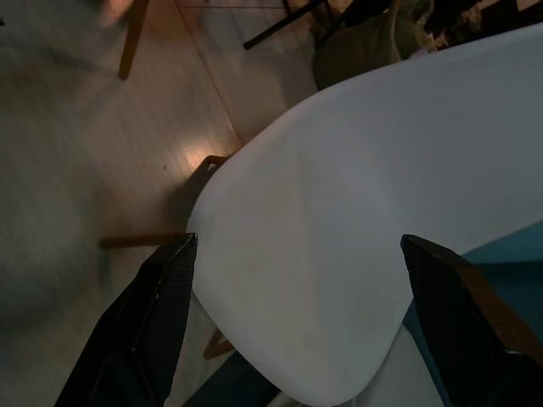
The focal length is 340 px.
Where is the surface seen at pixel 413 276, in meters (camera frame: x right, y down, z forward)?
(0.046, 0.025, 0.108)

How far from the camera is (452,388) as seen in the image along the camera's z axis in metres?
0.081

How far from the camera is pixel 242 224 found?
1.517 feet

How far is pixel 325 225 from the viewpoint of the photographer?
0.570 metres

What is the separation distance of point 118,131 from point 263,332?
612 millimetres

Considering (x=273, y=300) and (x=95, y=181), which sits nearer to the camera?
(x=273, y=300)

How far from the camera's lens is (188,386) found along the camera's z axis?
0.823 m

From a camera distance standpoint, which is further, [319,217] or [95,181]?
[95,181]

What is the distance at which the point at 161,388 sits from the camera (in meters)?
0.076

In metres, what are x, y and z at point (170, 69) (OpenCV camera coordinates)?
(-0.273, -0.350, 0.944)

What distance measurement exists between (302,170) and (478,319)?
1.578 feet

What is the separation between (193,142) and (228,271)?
0.583 m

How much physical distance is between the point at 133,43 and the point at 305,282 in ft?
2.101

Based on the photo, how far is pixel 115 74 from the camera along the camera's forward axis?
0.844 meters

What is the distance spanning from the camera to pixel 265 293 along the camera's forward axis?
18.60 inches

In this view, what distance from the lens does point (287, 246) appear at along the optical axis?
20.14 inches

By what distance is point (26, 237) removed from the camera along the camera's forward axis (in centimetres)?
69.0

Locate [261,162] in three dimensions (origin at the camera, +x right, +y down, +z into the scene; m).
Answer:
(-0.012, -0.049, 0.490)

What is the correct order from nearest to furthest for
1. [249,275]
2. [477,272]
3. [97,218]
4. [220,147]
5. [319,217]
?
[477,272], [249,275], [319,217], [97,218], [220,147]

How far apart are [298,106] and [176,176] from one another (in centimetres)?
46.9

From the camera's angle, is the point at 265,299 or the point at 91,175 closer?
the point at 265,299

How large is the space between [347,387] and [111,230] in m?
0.588

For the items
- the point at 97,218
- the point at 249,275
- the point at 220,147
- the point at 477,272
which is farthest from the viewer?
the point at 220,147
